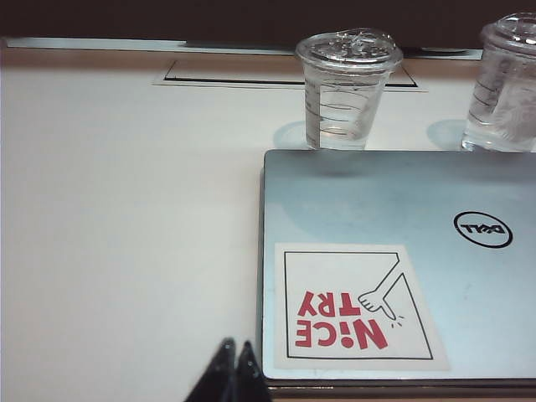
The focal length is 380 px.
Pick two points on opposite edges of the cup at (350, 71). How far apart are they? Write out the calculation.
Real size ≈ 11.2 cm
Endpoints: (346, 30), (360, 148)
Size in pixels = √((360 - 346)² + (148 - 30)²) = 119 px
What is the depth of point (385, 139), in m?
0.435
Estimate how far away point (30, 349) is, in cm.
22.0
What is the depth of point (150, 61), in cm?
62.8
